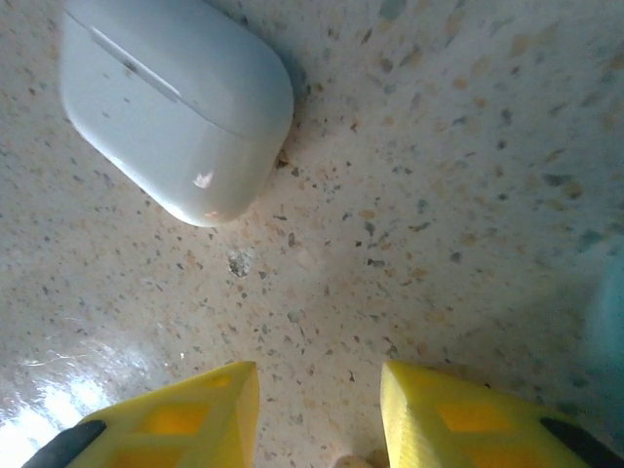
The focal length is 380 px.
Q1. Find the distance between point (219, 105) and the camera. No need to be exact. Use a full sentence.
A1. The distance from the camera to point (219, 105) comes out to 7 centimeters.

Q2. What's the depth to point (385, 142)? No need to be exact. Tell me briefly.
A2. Point (385, 142) sits 8 centimeters from the camera.

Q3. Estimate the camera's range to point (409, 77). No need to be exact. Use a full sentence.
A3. From the viewpoint of this photo, point (409, 77) is 7 centimeters away.

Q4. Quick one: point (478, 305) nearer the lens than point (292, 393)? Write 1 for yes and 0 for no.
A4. 1

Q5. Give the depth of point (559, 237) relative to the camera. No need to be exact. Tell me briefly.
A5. Along the camera's viewing axis, point (559, 237) is 7 centimeters out.

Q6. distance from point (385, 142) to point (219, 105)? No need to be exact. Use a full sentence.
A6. The actual distance between point (385, 142) and point (219, 105) is close to 3 centimeters.

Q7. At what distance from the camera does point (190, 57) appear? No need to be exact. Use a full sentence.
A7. Relative to the camera, point (190, 57) sits at a depth of 7 centimeters.

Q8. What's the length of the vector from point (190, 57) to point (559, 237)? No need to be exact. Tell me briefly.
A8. The Euclidean distance from point (190, 57) to point (559, 237) measures 8 centimeters.

